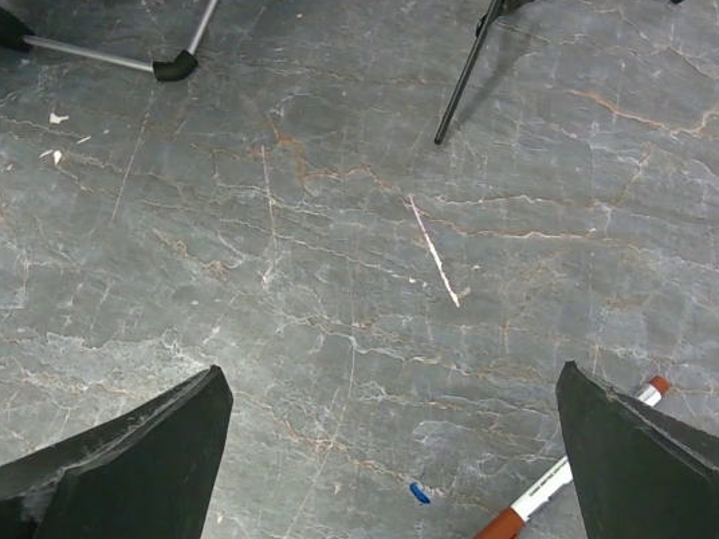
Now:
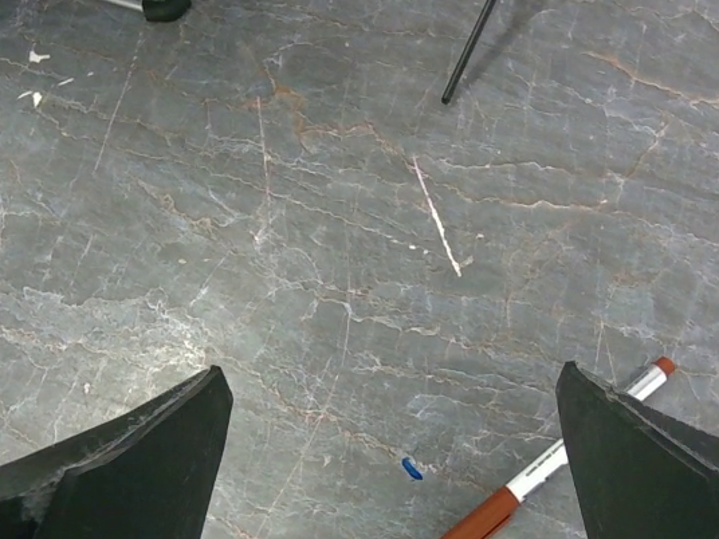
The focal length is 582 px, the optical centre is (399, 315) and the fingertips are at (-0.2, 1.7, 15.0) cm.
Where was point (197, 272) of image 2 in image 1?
[209, 312]
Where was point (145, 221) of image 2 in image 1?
[159, 266]
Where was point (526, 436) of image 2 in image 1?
[528, 457]
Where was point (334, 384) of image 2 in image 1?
[342, 414]
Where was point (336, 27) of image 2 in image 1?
[333, 78]
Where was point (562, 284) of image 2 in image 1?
[557, 310]
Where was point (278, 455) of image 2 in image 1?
[290, 484]
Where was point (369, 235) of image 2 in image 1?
[370, 271]
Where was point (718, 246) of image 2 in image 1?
[705, 267]
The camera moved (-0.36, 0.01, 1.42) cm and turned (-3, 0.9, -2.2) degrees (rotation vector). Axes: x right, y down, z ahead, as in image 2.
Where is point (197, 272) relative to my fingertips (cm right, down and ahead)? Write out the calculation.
Same point in image 1: (209, 312)
Lens distortion: small
Corrected for the turn = (209, 312) rotated by (3, -0.9, 2.2) degrees = (199, 274)
Disparity in x = 199 - 197 = 2 px, too small to triangulate
Estimated depth: about 28.6 cm
Right of the camera = (x - centre x) * depth / focal length = (197 - 399) * 28.6 / 582 = -9.9 cm
Down from the camera = (y - centre y) * depth / focal length = (272 - 315) * 28.6 / 582 = -2.1 cm
Offset = (right, down, depth) - fingertips = (-9.9, -2.1, 28.6) - (-0.2, 1.7, 15.0) = (-9.7, -3.8, 13.6) cm
Would closing now pinch that exact spot? no
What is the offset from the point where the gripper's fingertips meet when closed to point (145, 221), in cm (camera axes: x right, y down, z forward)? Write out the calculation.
Same point in image 1: (159, 266)
Lens distortion: small
Corrected for the turn = (159, 266) rotated by (3, -0.9, 2.2) degrees = (149, 225)
Disparity in x = 149 - 145 = 4 px, too small to triangulate
Estimated depth: about 29.0 cm
Right of the camera = (x - centre x) * depth / focal length = (145 - 399) * 29.0 / 582 = -12.7 cm
Down from the camera = (y - centre y) * depth / focal length = (221 - 315) * 29.0 / 582 = -4.7 cm
Offset = (right, down, depth) - fingertips = (-12.7, -4.7, 29.0) - (-0.2, 1.7, 15.0) = (-12.5, -6.4, 14.0) cm
Would closing now pinch that exact spot? no
